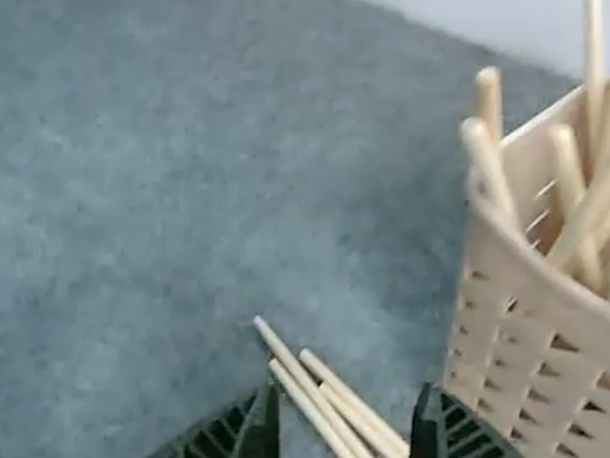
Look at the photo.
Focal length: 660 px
In this image, the depth of the loose chopsticks @ x=331, y=416 is roughly 29.3 cm.
The camera sees the basket @ x=559, y=350 at a depth of 17.6 cm.
Between the surface at x=179, y=12 and the surface at x=132, y=335, the lens is nearest to the surface at x=132, y=335.
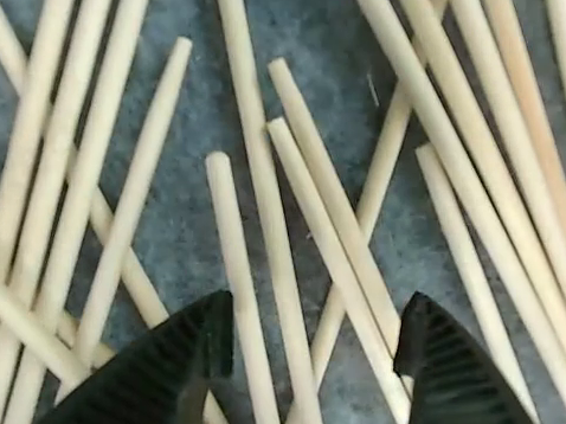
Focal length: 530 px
In this image, the depth of the surface at x=166, y=18 is roughly 12.4 cm.
The camera sees the crossed chopsticks @ x=265, y=220 at a depth of 13.2 cm.
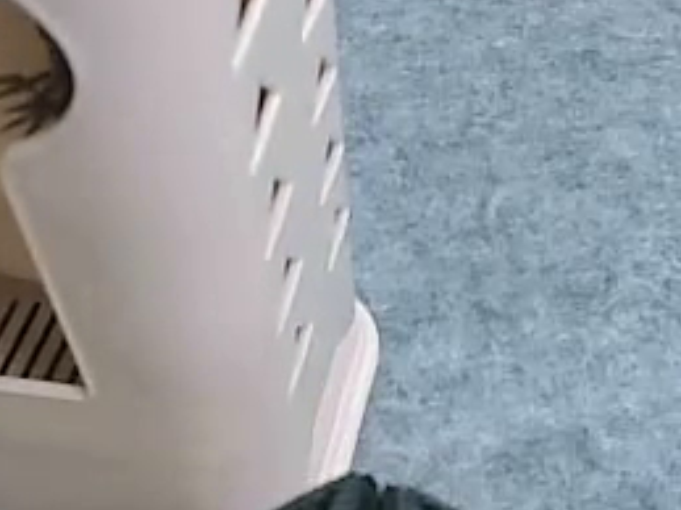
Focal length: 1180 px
In this image, the depth of the surface at x=353, y=503 is roughly 12.3 cm.
The camera sees the surface at x=432, y=243 at a depth of 26.4 cm.
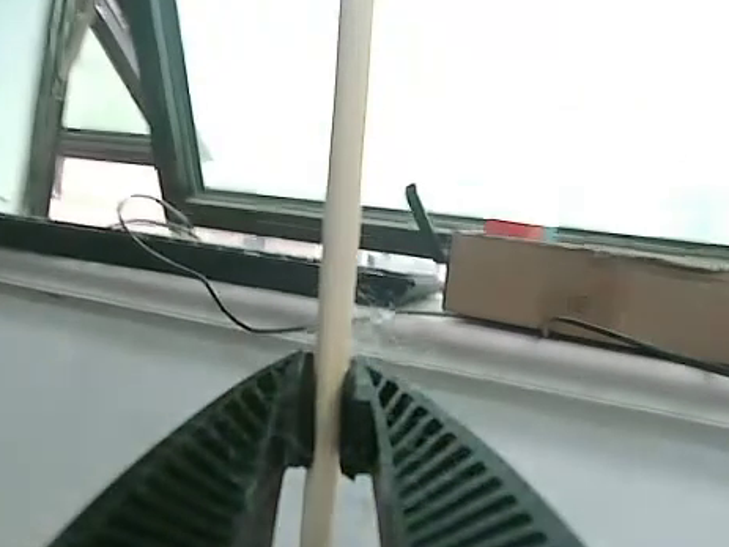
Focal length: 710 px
In this image, the depth of the surface at x=715, y=303 is roughly 35.0 cm.
The camera sees the surface at x=575, y=240 at a depth of 76.8 cm.
